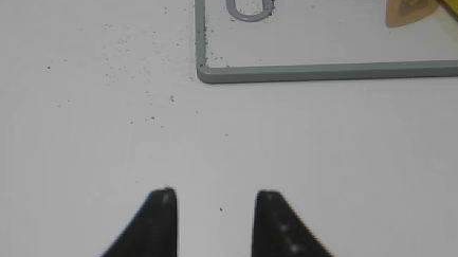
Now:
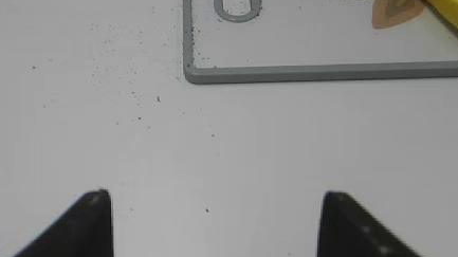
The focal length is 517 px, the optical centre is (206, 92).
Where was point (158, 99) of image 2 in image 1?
[171, 99]
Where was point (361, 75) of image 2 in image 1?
[374, 74]
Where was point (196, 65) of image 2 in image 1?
[209, 64]
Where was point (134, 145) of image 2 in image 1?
[148, 144]
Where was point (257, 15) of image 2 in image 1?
[270, 14]
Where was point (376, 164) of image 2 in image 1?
[390, 163]
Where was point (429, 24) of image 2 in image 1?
[443, 23]
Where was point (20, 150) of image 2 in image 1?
[35, 149]
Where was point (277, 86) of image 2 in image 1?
[290, 85]
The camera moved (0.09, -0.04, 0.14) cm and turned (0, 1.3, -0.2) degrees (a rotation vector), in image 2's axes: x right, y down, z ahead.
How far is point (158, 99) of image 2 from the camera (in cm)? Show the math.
Same point in image 1: (171, 99)
Lens distortion: small
With the camera's turn undone = (171, 99) rotated by (0, -1.3, 0.2) degrees = (159, 99)
Disparity in x = 159 - 158 = 1 px, too small to triangulate
Depth by eye: about 39.7 cm
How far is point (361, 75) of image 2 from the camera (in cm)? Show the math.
Same point in image 1: (374, 74)
Lens distortion: small
With the camera's turn undone = (374, 74) rotated by (0, -1.3, 0.2) degrees = (361, 75)
Disparity in x = 361 - 361 = 0 px, too small to triangulate
Depth by eye: about 40.2 cm
